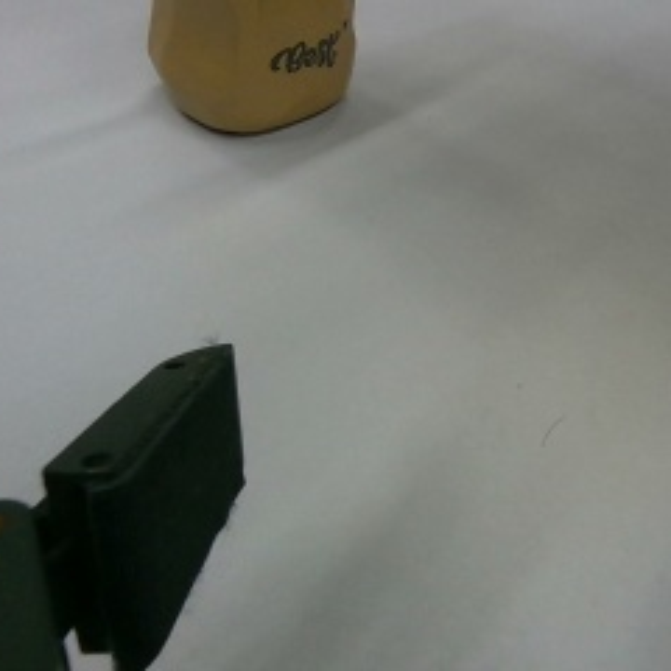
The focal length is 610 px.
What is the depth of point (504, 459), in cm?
17.4
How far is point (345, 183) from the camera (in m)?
0.242
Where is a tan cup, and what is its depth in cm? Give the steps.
Location: (250, 65)
Edges: (155, 67), (350, 67)
Size in the image = 350 − 155 = 195 px
Actual size ≈ 7.8 cm
Depth = focal length × actual size / size in the image = 610 × 7.8 / 195 = 24.4 cm
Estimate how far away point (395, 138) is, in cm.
26.8
